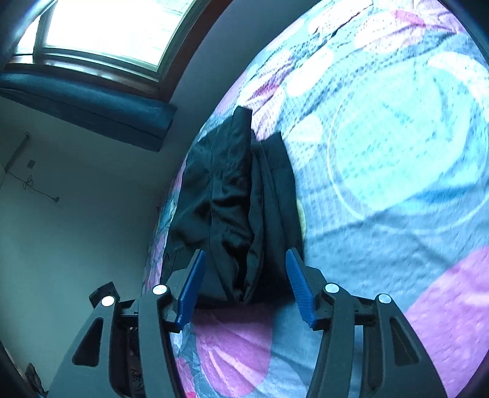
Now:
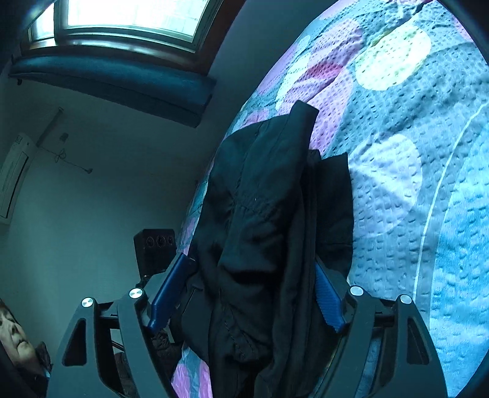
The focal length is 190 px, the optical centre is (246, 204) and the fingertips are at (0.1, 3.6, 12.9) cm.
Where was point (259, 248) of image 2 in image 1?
[235, 186]
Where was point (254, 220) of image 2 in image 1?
[230, 172]
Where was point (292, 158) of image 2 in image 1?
[243, 138]
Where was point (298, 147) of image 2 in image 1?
[245, 131]
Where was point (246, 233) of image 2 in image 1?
[226, 180]
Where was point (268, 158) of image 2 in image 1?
[228, 140]
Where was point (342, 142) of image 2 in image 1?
[278, 129]
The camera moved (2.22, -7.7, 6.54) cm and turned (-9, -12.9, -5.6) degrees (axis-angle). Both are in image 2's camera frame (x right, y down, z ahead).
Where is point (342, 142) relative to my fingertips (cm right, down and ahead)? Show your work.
In image 1: (278, 129)
Lens distortion: noticeable, but triangulation still works here
Corrected for the turn = (278, 129) rotated by (9, 12.9, 5.6) degrees = (340, 91)
Shift in y = 91 - 142 = -51 px
Pixels from centre = 91 - 204 = -113 px
Depth = (focal length * move down - pixels from centre * move ahead) / shift = (190 * (-7.7) - (-113) * 6.54) / (-51) = (-1463 - (-739.02)) / (-51) = -723.98 / (-51) = 14.2 cm
Right of the camera: about 8.3 cm
Down from the camera: about -5.3 cm
Offset = (right, down, depth) - fingertips = (8.3, -5.3, 14.2) - (0.1, 3.6, 12.9) = (8.2, -8.9, 1.3) cm
Would the fingertips close on that exact spot? no
